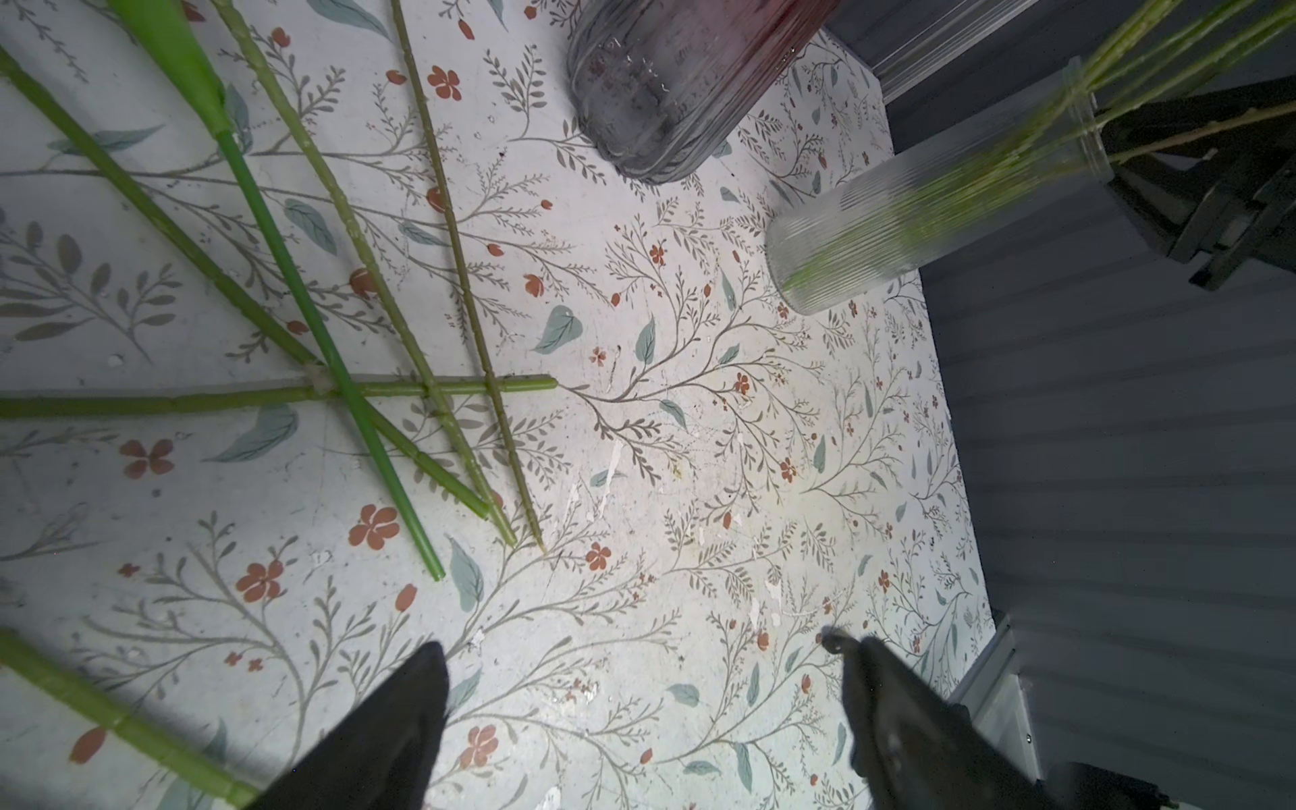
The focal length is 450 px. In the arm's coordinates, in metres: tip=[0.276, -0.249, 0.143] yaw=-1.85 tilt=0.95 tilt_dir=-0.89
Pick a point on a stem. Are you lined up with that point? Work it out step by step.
Stem: at (493, 383)
Where the gripper would land if lowered straight down: (454, 603)
Gap right in the image: about 0.005 m
Gap up in the image: about 0.089 m
Image right, in the arm's axes = (cos(yaw), sin(yaw)) = (cos(-1.85), sin(-1.85)) = (-0.276, -0.961)
Image up, in the arm's axes = (-sin(yaw), cos(yaw)) = (0.961, -0.276)
Move = gap right * image right + gap up * image up = 0.005 * (-0.276, -0.961) + 0.089 * (0.961, -0.276) = (0.084, -0.029) m
New position = tip + move = (0.276, -0.249) + (0.084, -0.029) = (0.360, -0.278) m
Length of the move = sqrt(0.084^2 + (-0.029)^2) = 0.089 m
Lined up (within 0.02 m)? 0.089 >= 0.02, so no
